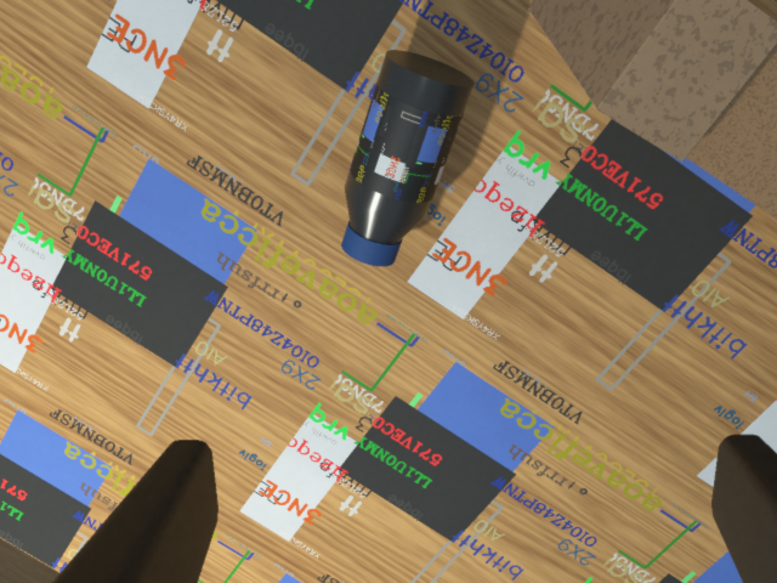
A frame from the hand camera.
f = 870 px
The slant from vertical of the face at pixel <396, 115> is 74 deg.
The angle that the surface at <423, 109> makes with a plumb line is 77 deg.
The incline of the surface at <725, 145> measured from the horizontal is 0 deg.
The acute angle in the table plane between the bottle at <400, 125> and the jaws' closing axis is 71 deg.
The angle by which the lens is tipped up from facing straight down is 26 deg.
